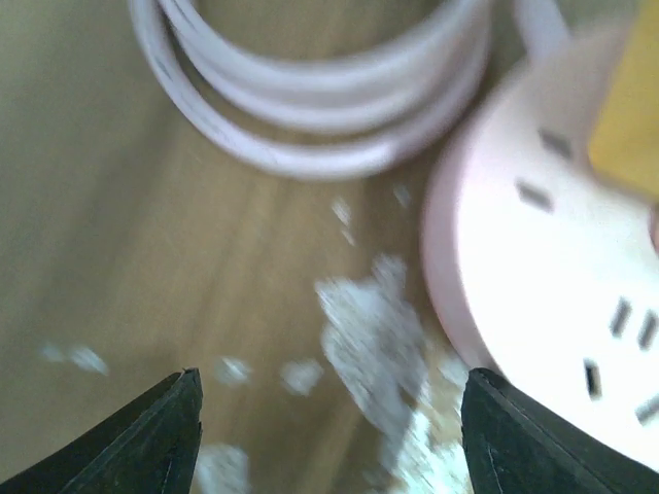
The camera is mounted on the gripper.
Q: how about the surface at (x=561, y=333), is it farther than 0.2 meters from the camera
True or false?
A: false
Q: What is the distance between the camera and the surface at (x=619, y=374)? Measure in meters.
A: 0.083 meters
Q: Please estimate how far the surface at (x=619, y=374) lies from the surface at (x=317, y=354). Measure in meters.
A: 0.070 meters
